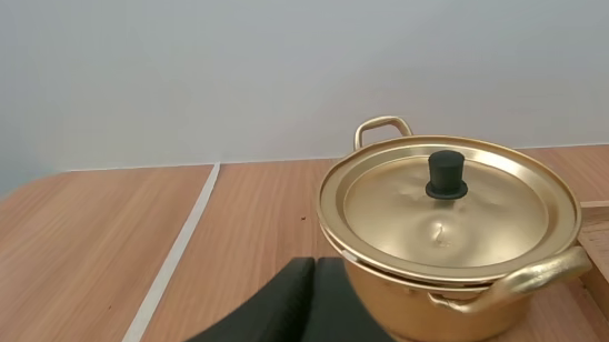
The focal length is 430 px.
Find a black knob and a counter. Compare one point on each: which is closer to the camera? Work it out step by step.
Black knob: pixel (445, 174), depth ≈ 27.3 cm
Counter: pixel (100, 249), depth ≈ 37.1 cm
Comparison: 27.3 < 37.1
Answer: black knob
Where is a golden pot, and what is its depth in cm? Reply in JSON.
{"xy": [449, 308], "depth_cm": 22.9}
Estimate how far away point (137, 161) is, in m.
0.49
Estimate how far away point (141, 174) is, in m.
0.48
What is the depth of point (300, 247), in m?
0.36
